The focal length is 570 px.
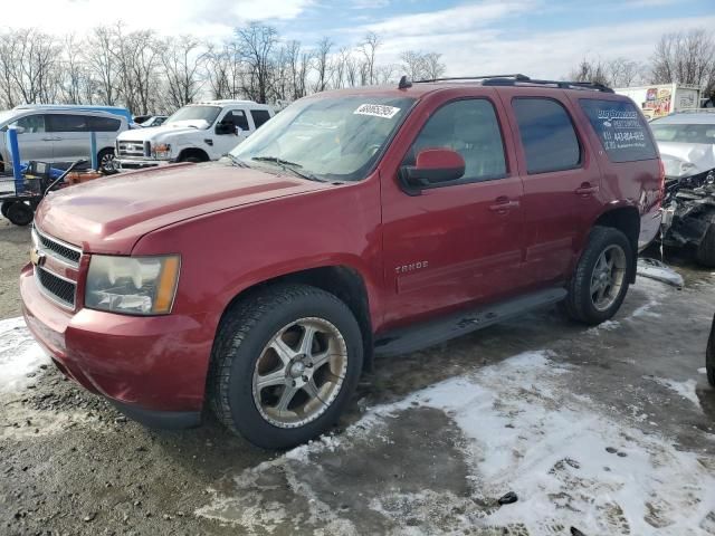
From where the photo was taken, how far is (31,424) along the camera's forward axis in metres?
3.23

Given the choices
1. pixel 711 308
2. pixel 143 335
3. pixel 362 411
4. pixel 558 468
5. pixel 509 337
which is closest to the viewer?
pixel 143 335

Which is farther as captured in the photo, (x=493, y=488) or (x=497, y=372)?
(x=497, y=372)

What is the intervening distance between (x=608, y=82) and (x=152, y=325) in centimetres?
7019

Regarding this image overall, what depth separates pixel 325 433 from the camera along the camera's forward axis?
3.15 meters

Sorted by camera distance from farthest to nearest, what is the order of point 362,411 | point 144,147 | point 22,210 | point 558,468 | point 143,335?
point 144,147 → point 22,210 → point 362,411 → point 558,468 → point 143,335

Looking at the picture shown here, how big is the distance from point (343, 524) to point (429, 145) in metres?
2.16

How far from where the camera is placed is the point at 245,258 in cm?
264

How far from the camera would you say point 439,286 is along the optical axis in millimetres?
3535

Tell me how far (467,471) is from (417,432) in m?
0.41

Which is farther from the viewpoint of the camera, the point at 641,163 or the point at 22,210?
the point at 22,210

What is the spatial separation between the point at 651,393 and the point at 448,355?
1360mm

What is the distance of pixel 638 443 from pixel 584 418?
1.08ft

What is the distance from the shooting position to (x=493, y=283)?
3.89 m

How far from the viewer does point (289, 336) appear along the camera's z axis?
300cm

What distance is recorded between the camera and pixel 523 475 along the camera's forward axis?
9.25 feet

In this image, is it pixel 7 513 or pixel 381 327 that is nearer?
pixel 7 513

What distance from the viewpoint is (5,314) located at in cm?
494

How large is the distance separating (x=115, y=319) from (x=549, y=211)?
9.84 ft

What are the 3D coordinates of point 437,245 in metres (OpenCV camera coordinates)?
(0.48, -0.14, 3.42)

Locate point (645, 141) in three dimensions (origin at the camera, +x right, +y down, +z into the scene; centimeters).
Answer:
(254, -112, 505)

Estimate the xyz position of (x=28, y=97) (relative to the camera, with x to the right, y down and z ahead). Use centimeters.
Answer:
(-2977, -1542, 5169)

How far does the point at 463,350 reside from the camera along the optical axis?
436cm
